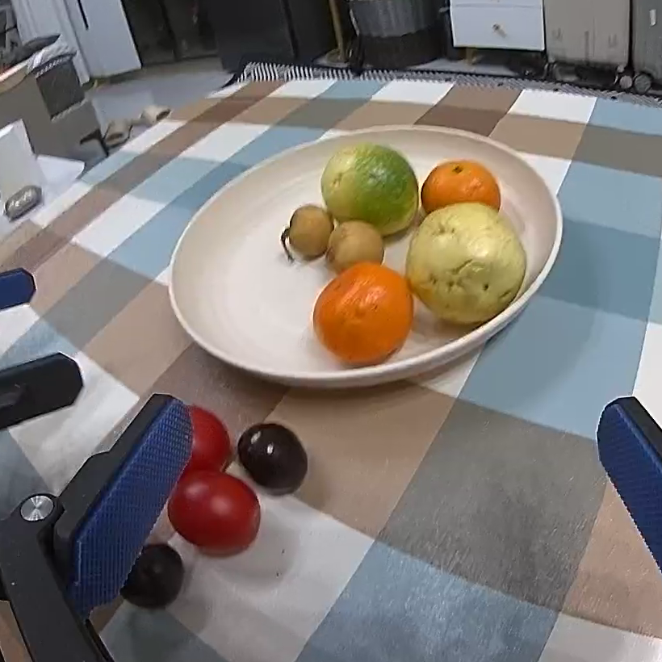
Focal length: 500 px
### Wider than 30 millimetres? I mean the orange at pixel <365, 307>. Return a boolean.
True

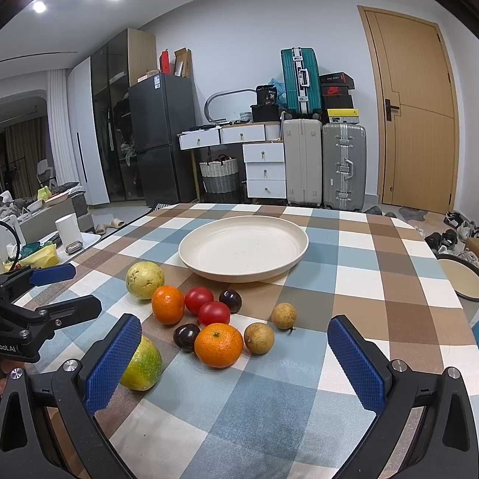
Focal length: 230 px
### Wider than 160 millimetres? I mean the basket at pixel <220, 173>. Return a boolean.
True

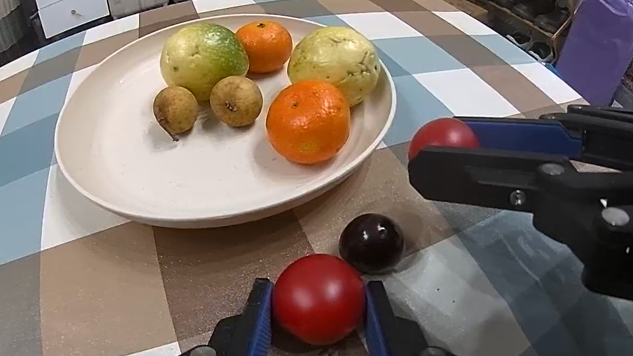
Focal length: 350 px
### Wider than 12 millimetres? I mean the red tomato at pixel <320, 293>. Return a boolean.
True

